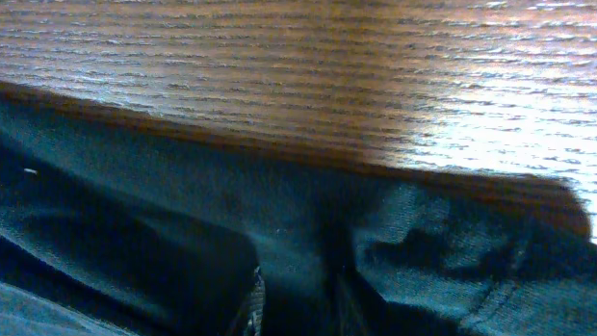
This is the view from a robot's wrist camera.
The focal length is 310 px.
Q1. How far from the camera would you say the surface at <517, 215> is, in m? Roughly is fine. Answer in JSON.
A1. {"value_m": 0.08}

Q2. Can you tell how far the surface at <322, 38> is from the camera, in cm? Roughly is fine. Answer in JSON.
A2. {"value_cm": 7}

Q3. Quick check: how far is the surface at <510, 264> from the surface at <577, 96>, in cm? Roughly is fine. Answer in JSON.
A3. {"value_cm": 4}

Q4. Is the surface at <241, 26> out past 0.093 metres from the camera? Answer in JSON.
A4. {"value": false}

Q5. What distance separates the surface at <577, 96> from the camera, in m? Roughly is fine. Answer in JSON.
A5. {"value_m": 0.06}

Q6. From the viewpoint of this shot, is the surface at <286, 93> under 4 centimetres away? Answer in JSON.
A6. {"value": false}

